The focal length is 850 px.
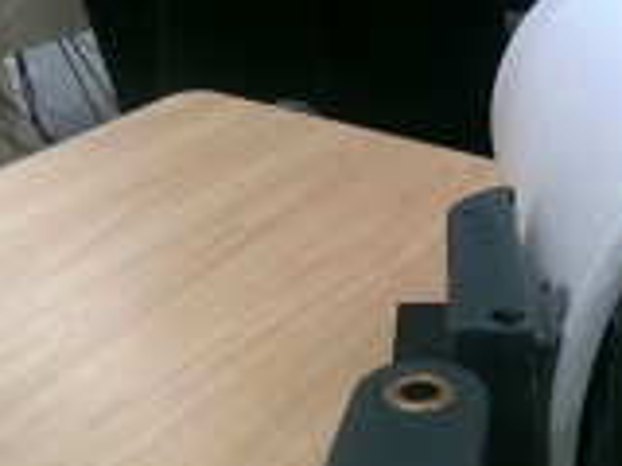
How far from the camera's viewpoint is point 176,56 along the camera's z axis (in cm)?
153.4

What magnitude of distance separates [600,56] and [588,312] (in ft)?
0.169

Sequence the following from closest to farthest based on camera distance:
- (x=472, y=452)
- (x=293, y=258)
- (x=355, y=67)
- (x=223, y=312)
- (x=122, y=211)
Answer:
(x=472, y=452) < (x=223, y=312) < (x=293, y=258) < (x=122, y=211) < (x=355, y=67)

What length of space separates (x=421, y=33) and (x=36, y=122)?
905 mm

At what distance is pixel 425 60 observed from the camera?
1.287 metres

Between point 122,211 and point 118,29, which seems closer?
point 122,211

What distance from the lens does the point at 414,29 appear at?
1276 mm

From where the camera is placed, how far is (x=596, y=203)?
0.081m

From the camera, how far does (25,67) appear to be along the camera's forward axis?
5.919ft

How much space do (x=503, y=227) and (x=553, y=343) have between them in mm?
23

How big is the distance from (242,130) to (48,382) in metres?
0.255

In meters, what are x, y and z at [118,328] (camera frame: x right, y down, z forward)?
(-0.084, 0.043, 0.399)

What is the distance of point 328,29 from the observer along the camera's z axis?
1.407 meters

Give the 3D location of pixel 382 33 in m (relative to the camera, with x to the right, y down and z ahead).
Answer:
(0.116, -0.316, 1.326)

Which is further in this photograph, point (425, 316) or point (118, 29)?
point (118, 29)

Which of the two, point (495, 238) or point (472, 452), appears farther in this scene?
point (495, 238)

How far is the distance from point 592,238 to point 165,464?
26.8 cm

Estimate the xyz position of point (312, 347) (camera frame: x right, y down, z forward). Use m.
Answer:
(0.002, 0.049, 0.368)

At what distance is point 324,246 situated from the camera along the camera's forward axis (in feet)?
1.447

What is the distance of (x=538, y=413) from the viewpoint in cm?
8.0

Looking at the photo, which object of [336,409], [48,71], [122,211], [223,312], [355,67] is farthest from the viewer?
[48,71]

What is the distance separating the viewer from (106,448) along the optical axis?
332 millimetres

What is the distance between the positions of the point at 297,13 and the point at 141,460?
4.066 ft
